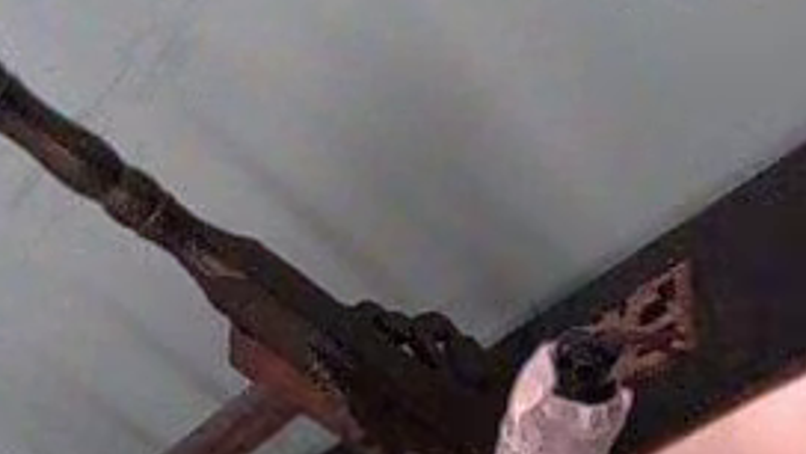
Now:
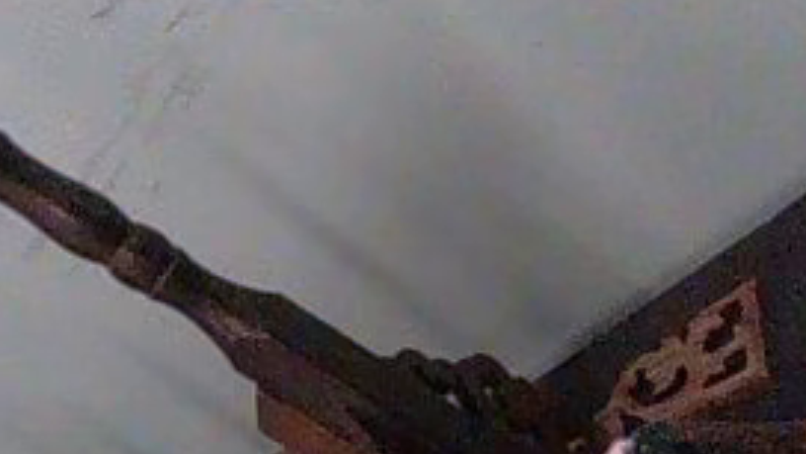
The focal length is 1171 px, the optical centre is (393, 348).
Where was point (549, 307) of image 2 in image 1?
[500, 280]
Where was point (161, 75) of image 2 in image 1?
[150, 40]
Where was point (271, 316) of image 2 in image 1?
[247, 258]
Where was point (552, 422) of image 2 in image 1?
[496, 378]
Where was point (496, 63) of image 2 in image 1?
[462, 48]
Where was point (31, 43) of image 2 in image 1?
[29, 2]
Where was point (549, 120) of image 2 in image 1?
[509, 103]
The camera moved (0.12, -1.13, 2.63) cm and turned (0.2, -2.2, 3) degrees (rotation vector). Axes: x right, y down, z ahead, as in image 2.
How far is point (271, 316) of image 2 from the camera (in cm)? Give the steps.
Same point in image 1: (247, 258)
Lens distortion: small
Without the rotation = (247, 258) rotated by (-0.2, 2.2, -3) degrees = (288, 269)
Disparity in y = 269 - 316 = -47 px
Pixels from centre = 269 - 348 = -79 px
Depth = (focal length · move down - pixels from centre · move ahead) / disparity = (1171 · (-1.13) - (-79) · 2.63) / (-47) = (-1323.23 - (-207.77)) / (-47) = -1115.46 / (-47) = 23.7 cm
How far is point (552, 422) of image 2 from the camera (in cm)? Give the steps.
Same point in image 1: (496, 378)
Lens distortion: small
Without the rotation = (496, 378) rotated by (-0.2, 2.2, -3) degrees = (543, 376)
Disparity in y = 376 - 422 = -46 px
Pixels from centre = 376 - 348 = 28 px
Depth = (focal length · move down - pixels from centre · move ahead) / disparity = (1171 · (-1.13) - 28 · 2.63) / (-46) = (-1323.23 - 73.64) / (-46) = -1396.87 / (-46) = 30.4 cm
